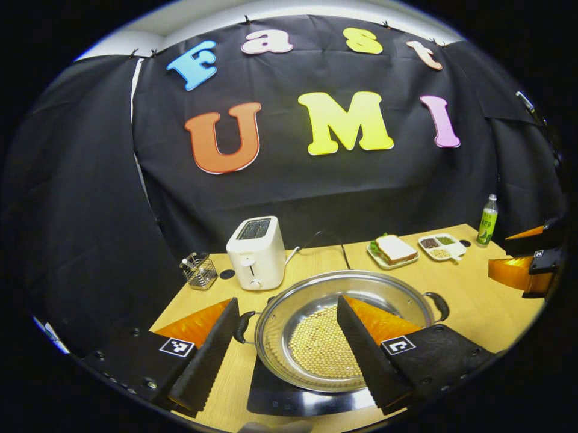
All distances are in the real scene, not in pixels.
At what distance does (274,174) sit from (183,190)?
0.361 m

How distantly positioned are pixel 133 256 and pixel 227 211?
0.433 meters

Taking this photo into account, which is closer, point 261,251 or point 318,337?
point 318,337

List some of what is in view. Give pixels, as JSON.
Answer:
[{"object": "black induction cooktop", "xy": [292, 401]}]

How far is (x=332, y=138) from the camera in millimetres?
628

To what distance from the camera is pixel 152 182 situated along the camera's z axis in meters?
0.627

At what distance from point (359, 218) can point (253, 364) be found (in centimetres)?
63.8

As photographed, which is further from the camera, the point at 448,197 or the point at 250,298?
the point at 448,197

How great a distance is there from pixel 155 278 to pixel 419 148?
1219 mm

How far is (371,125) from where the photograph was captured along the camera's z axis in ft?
1.980

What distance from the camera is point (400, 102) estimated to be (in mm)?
548

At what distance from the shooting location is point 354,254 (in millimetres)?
581

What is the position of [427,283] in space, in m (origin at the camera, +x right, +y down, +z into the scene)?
(0.345, 0.189, 0.362)

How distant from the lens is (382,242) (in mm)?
539

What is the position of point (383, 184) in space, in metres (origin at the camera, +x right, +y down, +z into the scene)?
(0.355, -0.137, 0.656)

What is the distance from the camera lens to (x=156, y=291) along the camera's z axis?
0.596 metres

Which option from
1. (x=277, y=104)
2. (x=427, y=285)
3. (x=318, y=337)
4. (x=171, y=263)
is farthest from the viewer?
(x=171, y=263)

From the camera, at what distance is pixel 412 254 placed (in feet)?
1.508
